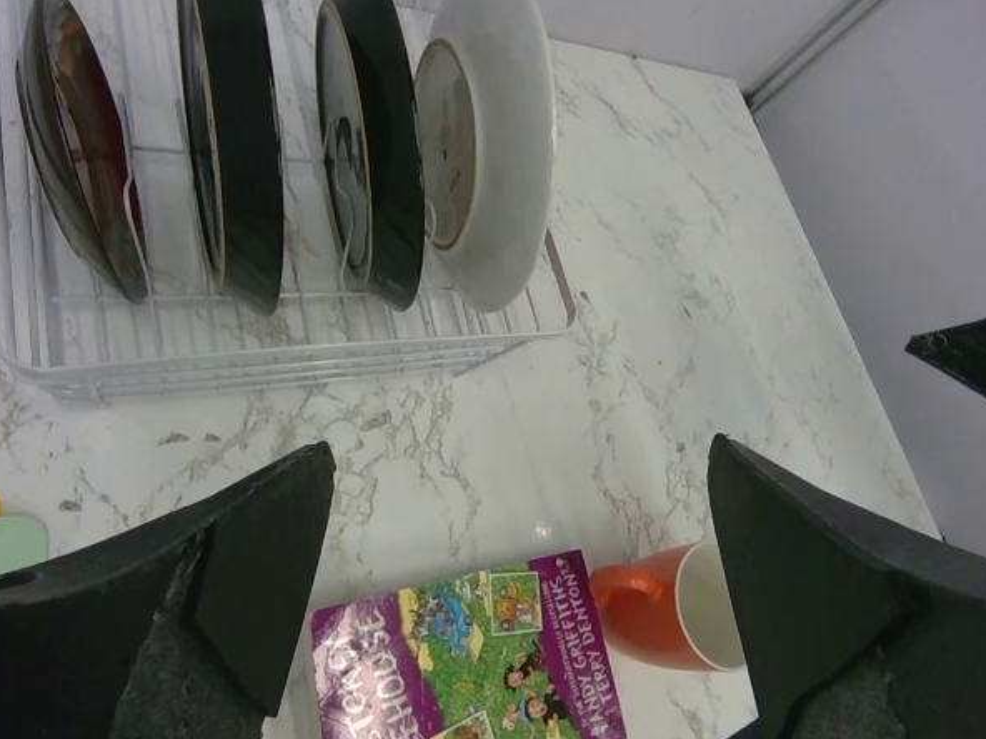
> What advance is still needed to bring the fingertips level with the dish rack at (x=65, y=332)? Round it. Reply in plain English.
To be level with the dish rack at (x=65, y=332), the gripper must still advance 18 centimeters.
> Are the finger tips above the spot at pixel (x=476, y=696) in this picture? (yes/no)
Yes.
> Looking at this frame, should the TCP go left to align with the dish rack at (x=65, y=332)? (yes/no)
yes
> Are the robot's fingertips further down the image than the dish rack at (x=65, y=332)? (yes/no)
Yes.
